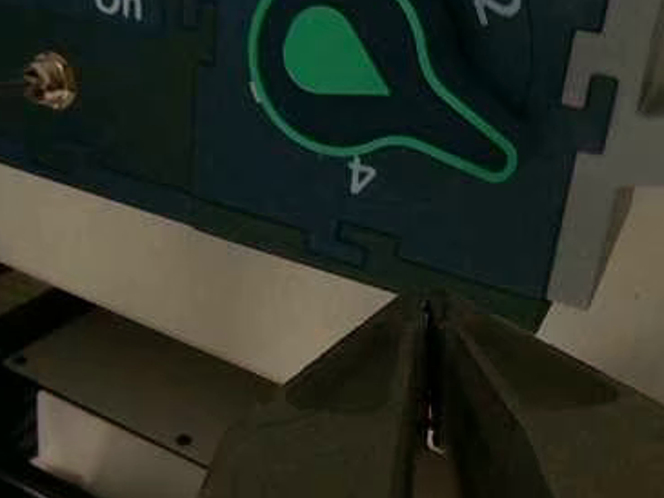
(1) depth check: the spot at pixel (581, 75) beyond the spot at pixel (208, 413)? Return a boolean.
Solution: False
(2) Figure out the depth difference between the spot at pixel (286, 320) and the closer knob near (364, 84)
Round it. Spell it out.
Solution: Seven inches.
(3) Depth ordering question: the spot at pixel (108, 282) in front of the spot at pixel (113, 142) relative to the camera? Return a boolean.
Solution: False
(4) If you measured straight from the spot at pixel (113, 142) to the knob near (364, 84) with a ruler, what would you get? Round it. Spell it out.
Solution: Four inches.
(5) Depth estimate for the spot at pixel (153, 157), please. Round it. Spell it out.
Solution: Nine inches.
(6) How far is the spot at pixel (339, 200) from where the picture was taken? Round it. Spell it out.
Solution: Eight inches.
